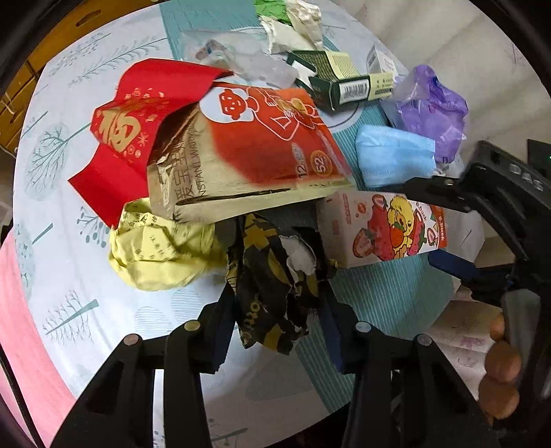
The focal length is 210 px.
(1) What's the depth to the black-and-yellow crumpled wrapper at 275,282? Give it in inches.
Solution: about 3.8 inches
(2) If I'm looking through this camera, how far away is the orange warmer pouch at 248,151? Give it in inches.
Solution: about 4.8 inches
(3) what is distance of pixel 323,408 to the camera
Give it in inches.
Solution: about 5.9 inches
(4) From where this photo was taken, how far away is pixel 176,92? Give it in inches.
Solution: about 4.4 inches
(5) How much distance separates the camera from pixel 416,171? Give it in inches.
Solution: about 6.6 inches
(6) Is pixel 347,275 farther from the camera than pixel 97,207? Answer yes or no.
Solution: yes
